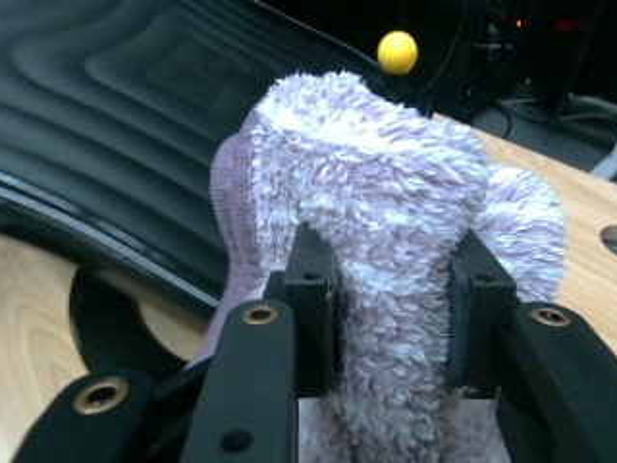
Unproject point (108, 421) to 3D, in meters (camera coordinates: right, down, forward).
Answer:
(-0.025, 0.024, 0.054)

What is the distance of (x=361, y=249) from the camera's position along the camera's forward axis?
87 mm

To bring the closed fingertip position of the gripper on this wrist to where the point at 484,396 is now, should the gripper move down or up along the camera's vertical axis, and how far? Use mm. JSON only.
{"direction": "down", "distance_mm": 26}

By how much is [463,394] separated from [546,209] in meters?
0.061

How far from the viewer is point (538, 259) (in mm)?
103

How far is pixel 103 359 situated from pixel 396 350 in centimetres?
25.1

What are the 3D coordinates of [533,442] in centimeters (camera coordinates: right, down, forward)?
(3.4, 3.2, 6.0)

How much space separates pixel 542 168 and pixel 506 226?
1.256 ft

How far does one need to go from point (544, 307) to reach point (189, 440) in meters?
0.059

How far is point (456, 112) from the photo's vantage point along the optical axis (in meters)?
1.578

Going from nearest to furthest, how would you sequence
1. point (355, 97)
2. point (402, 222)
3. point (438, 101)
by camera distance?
1. point (402, 222)
2. point (355, 97)
3. point (438, 101)

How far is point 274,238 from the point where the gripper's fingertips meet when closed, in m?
0.026

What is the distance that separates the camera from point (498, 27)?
165.1cm

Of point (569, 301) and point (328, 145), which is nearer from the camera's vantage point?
point (328, 145)

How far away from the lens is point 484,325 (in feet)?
0.245

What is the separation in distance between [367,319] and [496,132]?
70.32 inches

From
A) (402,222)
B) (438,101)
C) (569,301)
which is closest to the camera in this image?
(402,222)

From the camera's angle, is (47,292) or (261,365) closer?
(261,365)

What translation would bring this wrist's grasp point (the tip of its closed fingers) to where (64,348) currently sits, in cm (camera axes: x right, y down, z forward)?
(-18.0, 7.2, 18.0)

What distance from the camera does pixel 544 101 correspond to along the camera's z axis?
1567 mm

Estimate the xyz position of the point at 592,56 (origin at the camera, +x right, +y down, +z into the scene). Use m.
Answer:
(1.139, -0.700, 1.586)

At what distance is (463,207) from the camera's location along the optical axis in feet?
0.283

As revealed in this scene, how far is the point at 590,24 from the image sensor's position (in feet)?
4.044

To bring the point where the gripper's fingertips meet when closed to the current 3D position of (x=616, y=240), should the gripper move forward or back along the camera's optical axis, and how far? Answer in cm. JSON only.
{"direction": "forward", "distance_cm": 23.9}

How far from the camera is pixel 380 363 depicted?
8.5cm

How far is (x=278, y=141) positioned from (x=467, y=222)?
4.9cm
